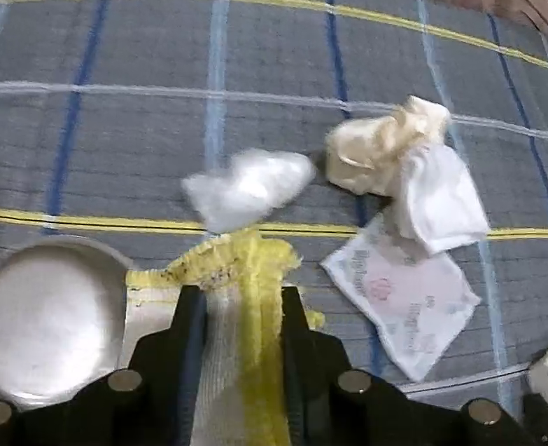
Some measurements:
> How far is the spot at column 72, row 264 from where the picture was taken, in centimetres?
20.4 cm
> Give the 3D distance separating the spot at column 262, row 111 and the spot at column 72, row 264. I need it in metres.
0.178 m
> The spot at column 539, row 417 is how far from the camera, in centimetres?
24.8 cm
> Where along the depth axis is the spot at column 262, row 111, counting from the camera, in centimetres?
31.2 cm
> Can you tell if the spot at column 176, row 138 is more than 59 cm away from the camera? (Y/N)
N
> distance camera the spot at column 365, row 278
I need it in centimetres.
26.4 cm
